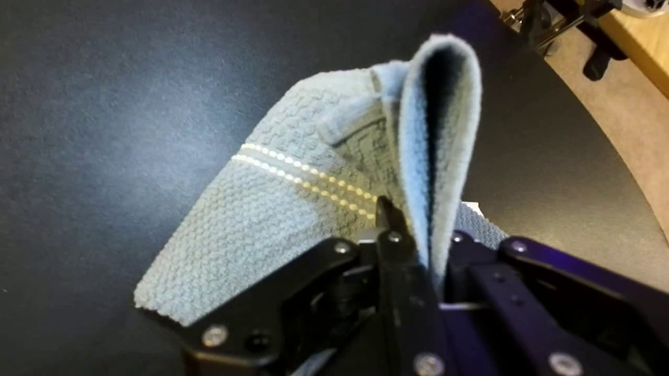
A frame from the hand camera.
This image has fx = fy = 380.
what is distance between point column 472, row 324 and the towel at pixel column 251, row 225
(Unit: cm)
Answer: around 13.3 centimeters
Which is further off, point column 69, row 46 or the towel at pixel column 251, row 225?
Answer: point column 69, row 46
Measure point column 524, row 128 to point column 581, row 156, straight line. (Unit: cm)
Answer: around 8.1 centimeters
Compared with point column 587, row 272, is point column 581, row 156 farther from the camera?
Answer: yes
